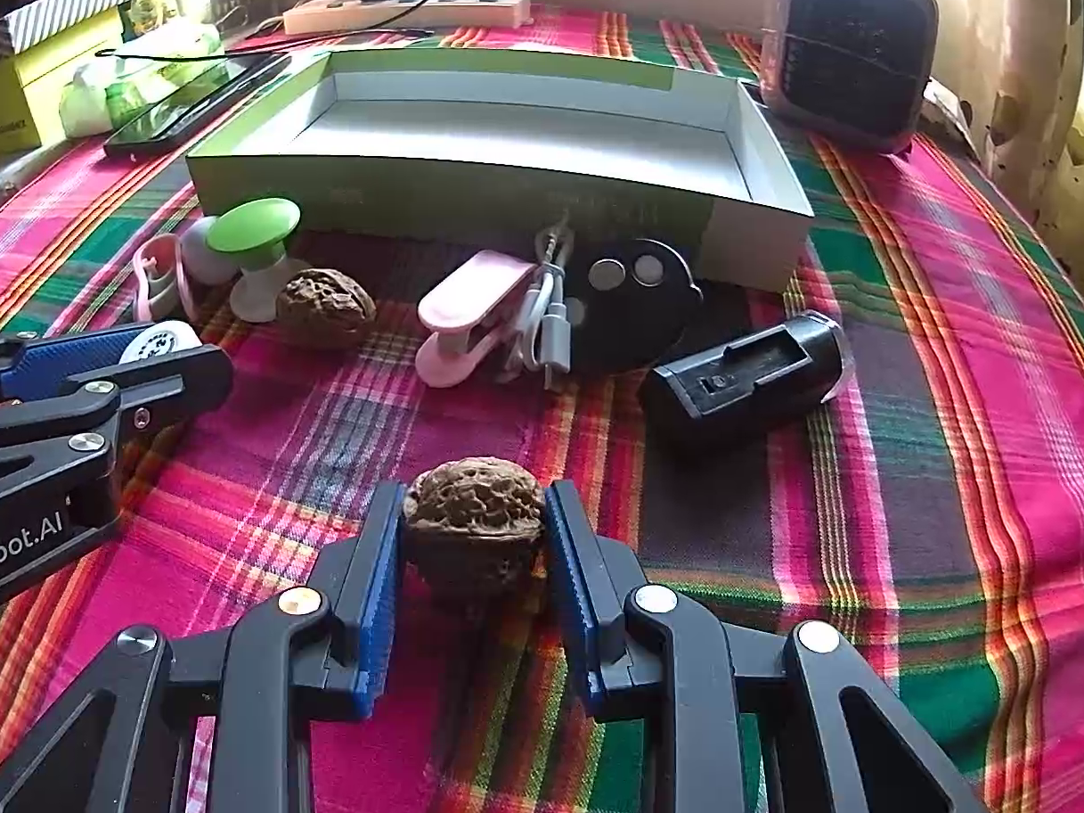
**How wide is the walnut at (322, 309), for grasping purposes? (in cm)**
3.0 cm

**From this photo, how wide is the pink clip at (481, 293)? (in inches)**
1.0 in

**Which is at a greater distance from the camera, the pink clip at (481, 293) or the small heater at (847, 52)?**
the small heater

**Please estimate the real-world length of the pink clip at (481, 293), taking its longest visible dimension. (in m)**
0.045 m

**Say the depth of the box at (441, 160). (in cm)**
17.5 cm

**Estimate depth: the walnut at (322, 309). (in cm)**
15.2 cm

